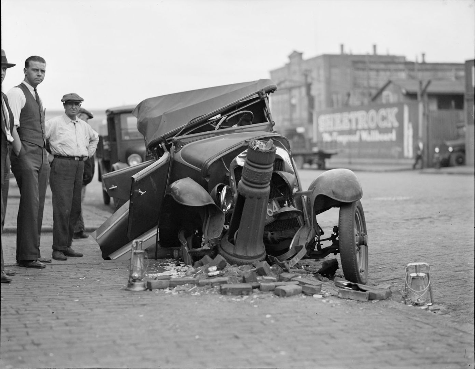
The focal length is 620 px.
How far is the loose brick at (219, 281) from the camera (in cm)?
516.8
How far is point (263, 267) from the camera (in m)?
5.438
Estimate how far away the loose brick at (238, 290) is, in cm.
495.7
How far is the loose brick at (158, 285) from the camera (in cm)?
521.9
